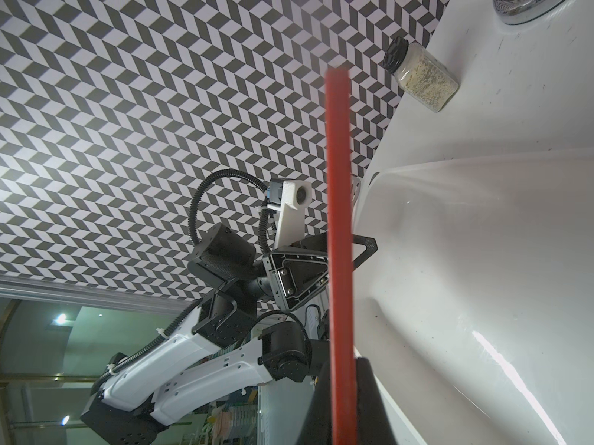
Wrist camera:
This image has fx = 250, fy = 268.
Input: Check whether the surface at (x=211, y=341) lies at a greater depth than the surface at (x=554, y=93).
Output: Yes
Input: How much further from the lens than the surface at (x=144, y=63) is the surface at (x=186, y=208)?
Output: Around 15.9 cm
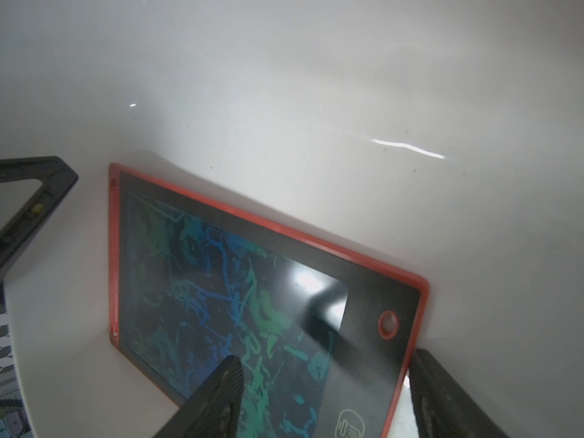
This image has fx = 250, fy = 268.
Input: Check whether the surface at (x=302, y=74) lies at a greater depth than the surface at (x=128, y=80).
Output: No
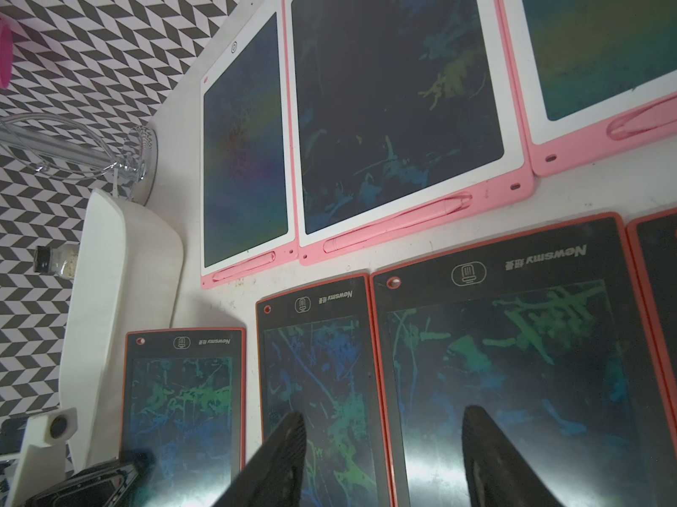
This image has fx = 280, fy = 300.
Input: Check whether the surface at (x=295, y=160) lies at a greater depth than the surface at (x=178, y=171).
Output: No
